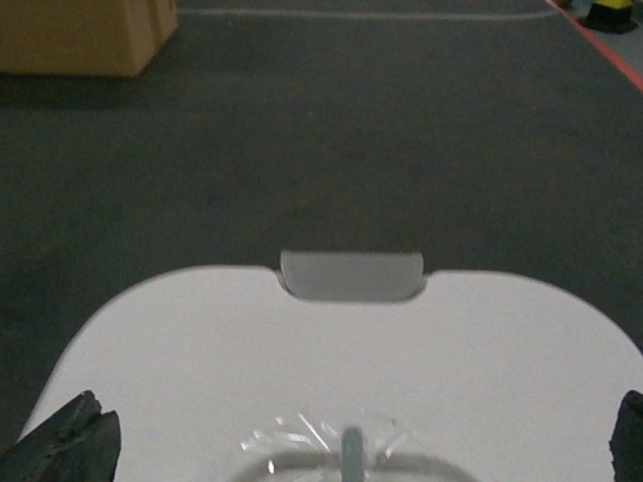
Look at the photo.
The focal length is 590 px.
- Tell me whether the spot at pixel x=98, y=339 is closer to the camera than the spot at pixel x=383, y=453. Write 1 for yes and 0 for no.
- 0
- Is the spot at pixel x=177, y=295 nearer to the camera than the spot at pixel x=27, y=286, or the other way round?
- That's the spot at pixel x=177, y=295.
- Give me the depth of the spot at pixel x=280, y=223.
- It's roughly 61.1cm from the lens.
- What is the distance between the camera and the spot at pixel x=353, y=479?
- Close to 18.3cm.
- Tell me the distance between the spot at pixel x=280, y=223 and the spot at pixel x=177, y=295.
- The distance is about 36.2cm.
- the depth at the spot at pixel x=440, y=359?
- That's 22.4cm.
